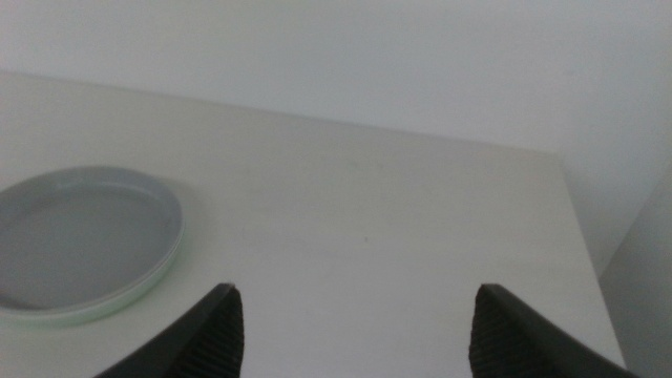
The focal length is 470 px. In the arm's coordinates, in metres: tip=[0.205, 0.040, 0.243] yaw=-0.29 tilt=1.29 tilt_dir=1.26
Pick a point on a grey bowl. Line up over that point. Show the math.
Grey bowl: at (79, 231)
Where the gripper would land: below the image
Gap right in the image ≈ -0.236 m
Gap up in the image ≈ 0.257 m
Image right, in the arm's axes = (cos(yaw), sin(yaw)) = (cos(-0.29), sin(-0.29)) = (0.958, -0.286)
Image up, in the arm's axes = (-sin(yaw), cos(yaw)) = (0.286, 0.958)
Move = gap right × image right + gap up × image up = -0.236 × (0.958, -0.286) + 0.257 × (0.286, 0.958) = (-0.153, 0.314) m
Target = tip + move = (0.205, 0.040) + (-0.153, 0.314) = (0.052, 0.354) m
Distance to move = √((-0.153)² + 0.314²) = 0.349 m
Lined up before the move (within 0.02 m)? 0.349 ≥ 0.02, so no
